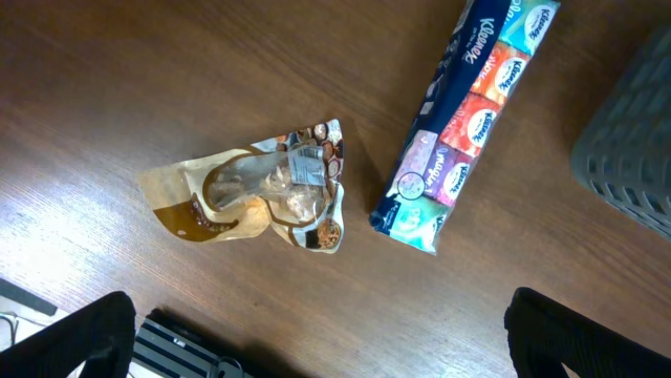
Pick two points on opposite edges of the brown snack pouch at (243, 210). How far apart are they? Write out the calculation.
Actual size ≈ 17.7 cm
Endpoints: (169, 230), (340, 184)
Size in the image = √((340 - 169)² + (230 - 184)²) = 177 px
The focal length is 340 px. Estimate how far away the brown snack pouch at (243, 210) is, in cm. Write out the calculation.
Depth = focal length · actual size / size in the image = 340 · 17.7 / 177 = 34.0 cm
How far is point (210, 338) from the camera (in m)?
0.42
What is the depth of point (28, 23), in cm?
37.1
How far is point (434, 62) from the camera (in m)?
0.37
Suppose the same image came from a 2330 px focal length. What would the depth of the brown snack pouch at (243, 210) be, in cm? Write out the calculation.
Depth = focal length · actual size / size in the image = 2330 · 17.7 / 177 = 233.0 cm
